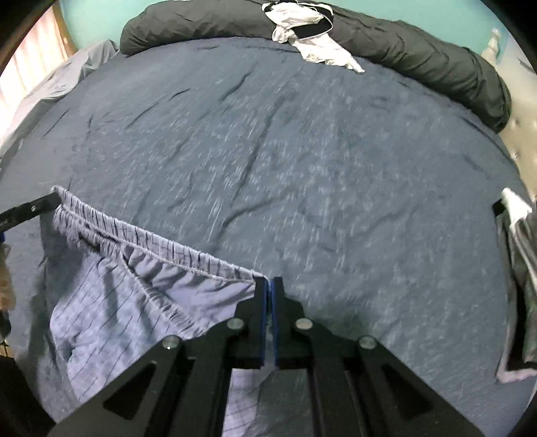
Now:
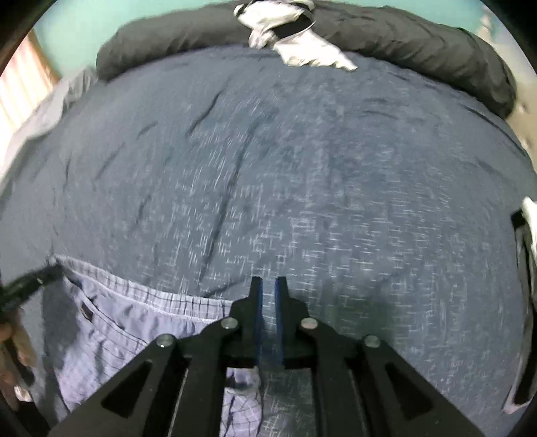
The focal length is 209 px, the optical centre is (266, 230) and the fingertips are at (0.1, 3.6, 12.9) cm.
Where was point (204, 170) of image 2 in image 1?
[237, 126]
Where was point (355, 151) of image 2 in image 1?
[359, 130]
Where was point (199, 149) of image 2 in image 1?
[232, 111]
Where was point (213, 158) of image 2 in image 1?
[245, 118]
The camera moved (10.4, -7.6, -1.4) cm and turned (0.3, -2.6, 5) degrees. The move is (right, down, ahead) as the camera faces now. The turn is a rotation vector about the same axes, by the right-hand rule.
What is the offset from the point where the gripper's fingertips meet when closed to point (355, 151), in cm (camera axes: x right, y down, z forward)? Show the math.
In image 1: (359, 130)
Lens distortion: too large to triangulate
Estimated depth ~ 27.1 cm
Right of the camera ~ 13.0 cm
Down from the camera ~ -11.5 cm
From the fingertips = (right, down, depth) - fingertips = (13.0, -11.5, 27.1) - (0.1, 3.6, 12.9) = (12.9, -15.1, 14.2) cm
If I closed now, would that point be between the fingertips? no
